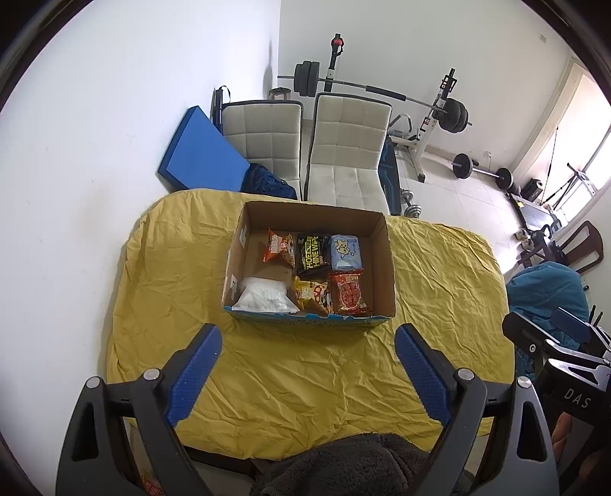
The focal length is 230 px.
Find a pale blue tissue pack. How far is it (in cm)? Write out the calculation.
Position in the image: (346, 252)
Endpoints: (330, 253), (360, 251)
Span in pixels = √((360 - 330)² + (253 - 251)²) = 30 px
True span ≈ 7.3 cm
Depth = focal length · true span / span in pixels = 230 · 7.3 / 30 = 56.0 cm
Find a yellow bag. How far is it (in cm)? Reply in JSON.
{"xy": [311, 296], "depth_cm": 47.4}
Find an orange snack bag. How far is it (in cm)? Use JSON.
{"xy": [280, 248], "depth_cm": 50.0}
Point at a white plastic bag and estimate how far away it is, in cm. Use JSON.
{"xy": [264, 298], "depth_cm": 41.1}
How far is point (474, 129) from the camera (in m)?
1.692
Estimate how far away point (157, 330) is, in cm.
42.3
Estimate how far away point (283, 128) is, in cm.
90.3
